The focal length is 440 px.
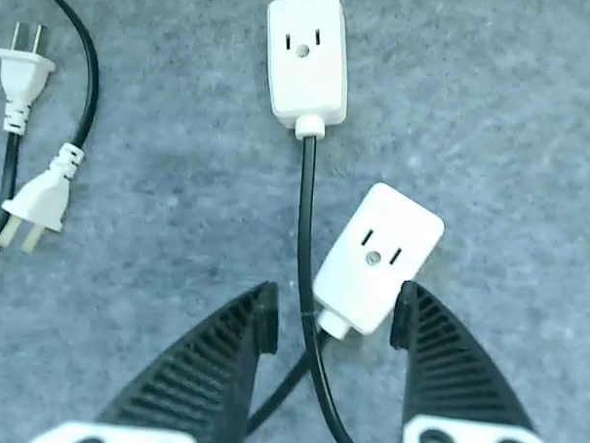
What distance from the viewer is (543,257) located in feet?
0.513

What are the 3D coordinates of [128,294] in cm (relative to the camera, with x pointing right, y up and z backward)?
(-7.2, -3.1, -19.5)

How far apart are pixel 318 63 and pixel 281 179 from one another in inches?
1.88

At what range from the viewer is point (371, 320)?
150 millimetres

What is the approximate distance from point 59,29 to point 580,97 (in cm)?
23.4

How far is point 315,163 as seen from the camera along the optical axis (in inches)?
6.72

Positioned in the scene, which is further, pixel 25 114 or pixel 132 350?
pixel 25 114

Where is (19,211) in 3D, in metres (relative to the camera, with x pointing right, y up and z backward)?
(-0.117, 0.004, -0.193)

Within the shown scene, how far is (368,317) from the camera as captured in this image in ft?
0.493

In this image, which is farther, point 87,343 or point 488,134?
point 87,343

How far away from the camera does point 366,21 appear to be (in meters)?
0.182

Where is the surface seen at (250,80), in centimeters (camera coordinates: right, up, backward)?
(-1.9, 6.1, -19.2)

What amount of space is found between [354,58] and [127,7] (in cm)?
11.3

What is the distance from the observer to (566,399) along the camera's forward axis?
0.150 m

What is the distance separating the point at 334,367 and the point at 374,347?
0.018 m

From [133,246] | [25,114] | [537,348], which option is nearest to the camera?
[537,348]

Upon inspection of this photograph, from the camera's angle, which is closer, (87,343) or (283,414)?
(283,414)

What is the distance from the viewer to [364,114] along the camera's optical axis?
7.02 inches

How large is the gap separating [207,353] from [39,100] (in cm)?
18.2

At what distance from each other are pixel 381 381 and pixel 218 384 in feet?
0.305

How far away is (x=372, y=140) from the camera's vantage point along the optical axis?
0.579ft

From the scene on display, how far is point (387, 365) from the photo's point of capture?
166 millimetres

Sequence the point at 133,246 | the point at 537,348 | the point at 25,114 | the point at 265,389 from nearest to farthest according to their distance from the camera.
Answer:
the point at 537,348 < the point at 265,389 < the point at 133,246 < the point at 25,114
